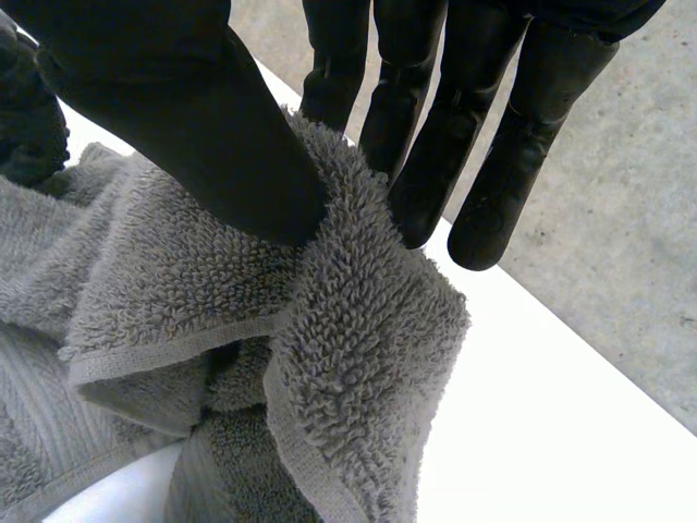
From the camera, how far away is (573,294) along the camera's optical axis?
60.2 centimetres

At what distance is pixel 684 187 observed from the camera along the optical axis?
51.0 centimetres

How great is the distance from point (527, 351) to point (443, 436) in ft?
0.656

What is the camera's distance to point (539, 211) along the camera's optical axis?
606mm

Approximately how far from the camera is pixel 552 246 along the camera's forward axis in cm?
60.5

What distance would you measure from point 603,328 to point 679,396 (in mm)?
119

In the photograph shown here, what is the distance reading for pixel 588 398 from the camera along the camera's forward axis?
0.509 m

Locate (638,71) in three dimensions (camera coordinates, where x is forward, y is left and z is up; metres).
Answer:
(0.513, -0.355, 0.225)

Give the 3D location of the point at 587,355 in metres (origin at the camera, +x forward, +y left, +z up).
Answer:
(0.577, -0.329, -0.133)

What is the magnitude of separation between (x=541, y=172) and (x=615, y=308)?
0.210m

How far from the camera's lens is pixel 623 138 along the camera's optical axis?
535mm

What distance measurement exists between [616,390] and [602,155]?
305 millimetres

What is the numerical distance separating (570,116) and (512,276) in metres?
0.234

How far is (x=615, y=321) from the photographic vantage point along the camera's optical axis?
0.579 m

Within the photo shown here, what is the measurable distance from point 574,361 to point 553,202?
0.215 meters

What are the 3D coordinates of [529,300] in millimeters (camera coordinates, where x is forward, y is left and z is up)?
(616, -267, -61)

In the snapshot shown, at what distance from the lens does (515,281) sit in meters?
0.637

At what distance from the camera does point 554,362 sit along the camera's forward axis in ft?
1.736
